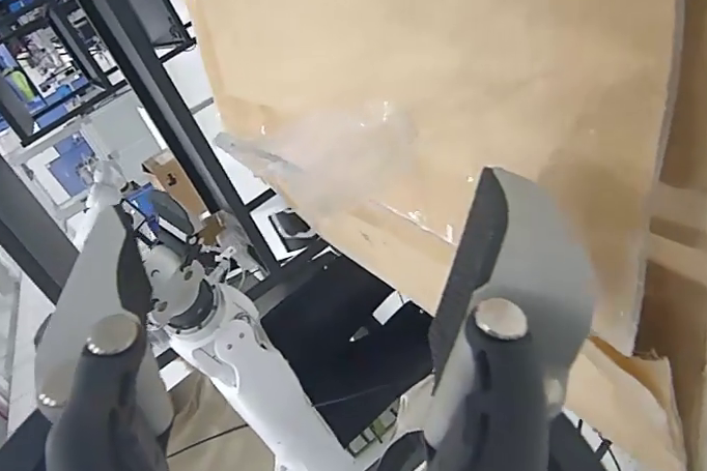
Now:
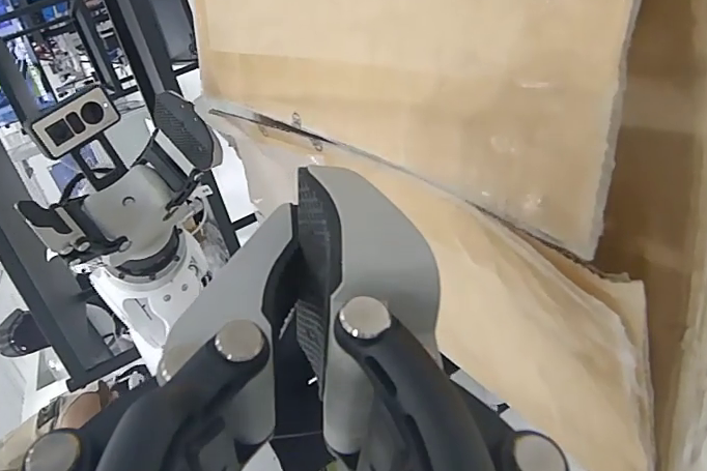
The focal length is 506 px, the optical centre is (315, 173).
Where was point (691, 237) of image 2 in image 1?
[706, 302]
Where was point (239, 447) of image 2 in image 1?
on the gripper
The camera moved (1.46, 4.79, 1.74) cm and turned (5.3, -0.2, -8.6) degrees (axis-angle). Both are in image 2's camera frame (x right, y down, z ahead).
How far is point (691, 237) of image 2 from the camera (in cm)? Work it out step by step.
Same point in image 1: (706, 302)
Lens distortion: too large to triangulate
Depth ≈ 11.0 cm
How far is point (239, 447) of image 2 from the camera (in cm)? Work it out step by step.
Same point in image 1: it moves with the camera, so can't triangulate
Depth ≈ 8.3 cm
